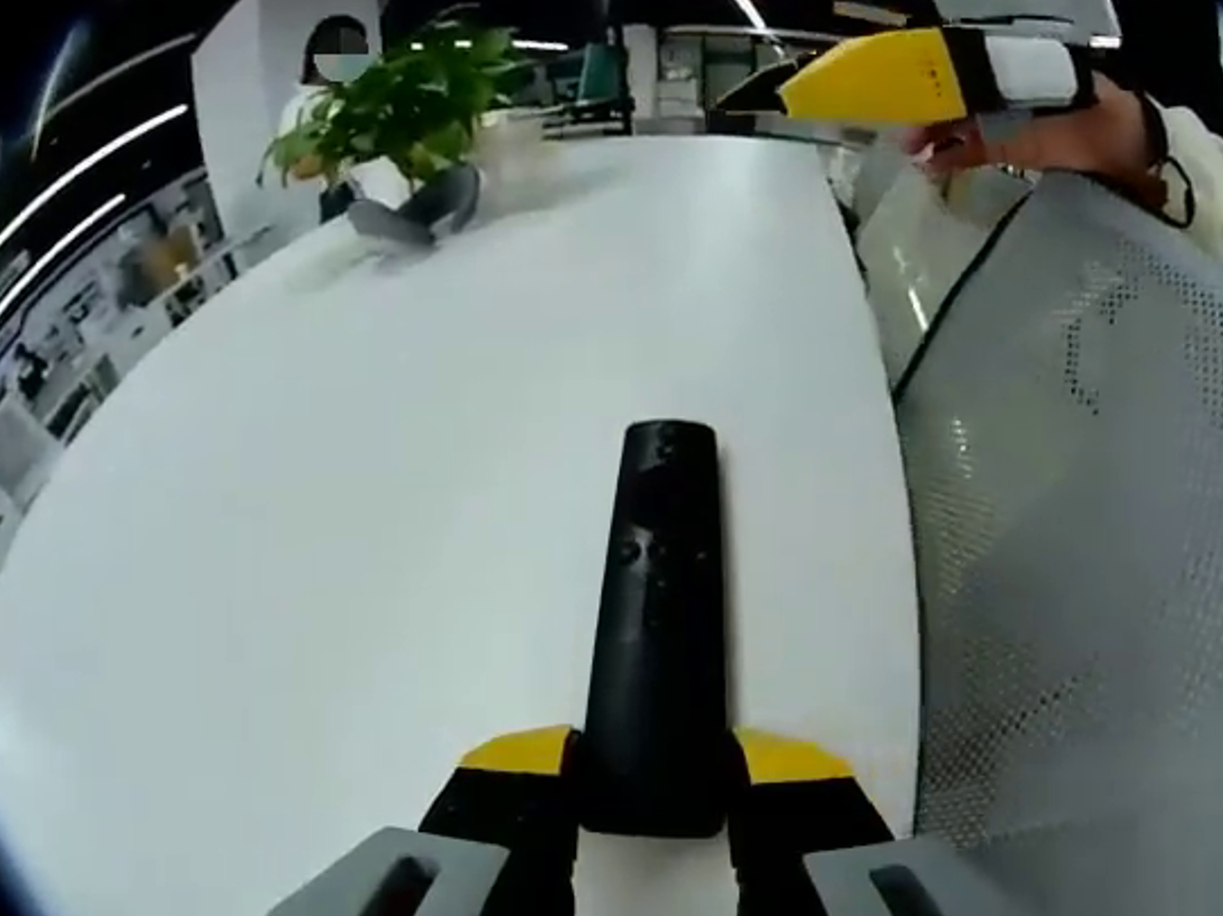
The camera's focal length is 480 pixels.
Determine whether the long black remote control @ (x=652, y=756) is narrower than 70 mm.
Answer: yes
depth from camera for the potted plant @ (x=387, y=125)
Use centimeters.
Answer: about 37.6 cm
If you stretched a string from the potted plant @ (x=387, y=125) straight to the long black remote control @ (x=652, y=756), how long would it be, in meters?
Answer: about 0.657 m
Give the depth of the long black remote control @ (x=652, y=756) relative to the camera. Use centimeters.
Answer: about 9.8 cm
